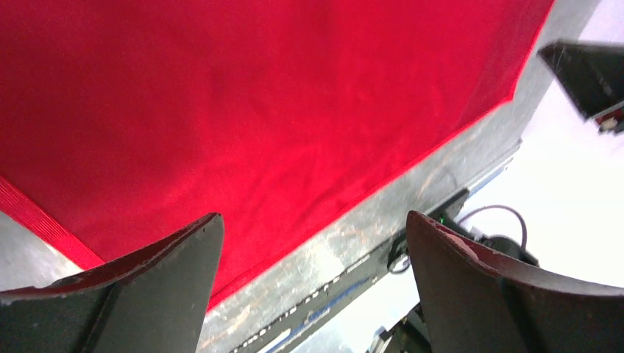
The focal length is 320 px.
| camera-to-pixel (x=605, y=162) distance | 22.0 inches. |
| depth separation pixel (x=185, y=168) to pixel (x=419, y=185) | 9.5 inches. |
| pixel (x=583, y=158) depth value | 23.0 inches. |
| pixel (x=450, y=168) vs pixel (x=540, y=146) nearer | Pixel (x=450, y=168). |
